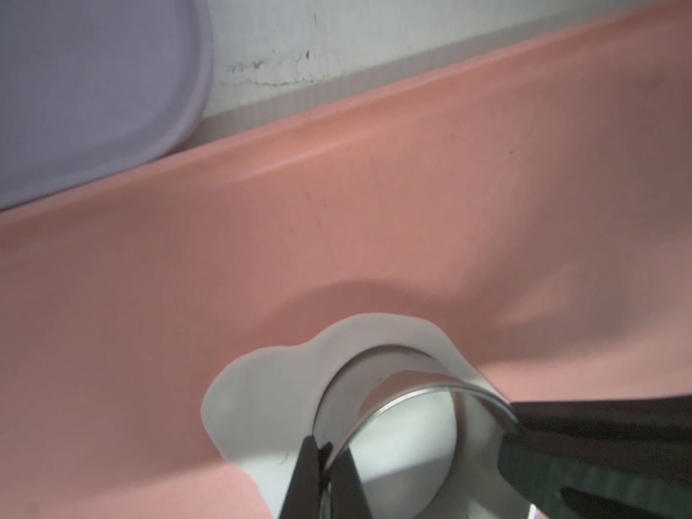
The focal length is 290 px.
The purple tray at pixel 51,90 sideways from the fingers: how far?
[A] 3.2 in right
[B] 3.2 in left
[B]
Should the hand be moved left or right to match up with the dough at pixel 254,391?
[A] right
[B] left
[B]
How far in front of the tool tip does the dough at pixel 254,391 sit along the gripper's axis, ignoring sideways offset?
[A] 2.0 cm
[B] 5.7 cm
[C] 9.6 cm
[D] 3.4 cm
[A]
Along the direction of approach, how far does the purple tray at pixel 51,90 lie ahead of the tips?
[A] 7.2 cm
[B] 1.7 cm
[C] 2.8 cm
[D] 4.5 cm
[D]
